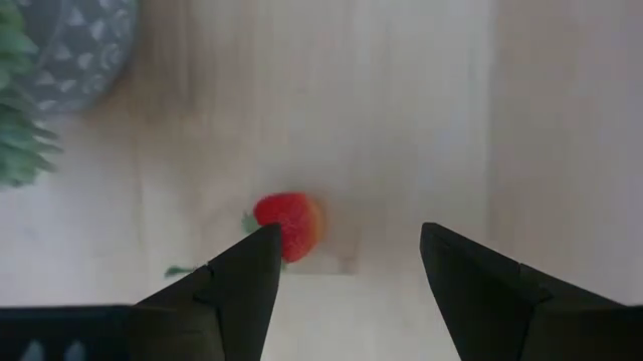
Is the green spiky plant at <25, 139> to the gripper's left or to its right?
left
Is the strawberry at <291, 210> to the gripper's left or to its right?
left
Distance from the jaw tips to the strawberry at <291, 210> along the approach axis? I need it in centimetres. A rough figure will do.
1
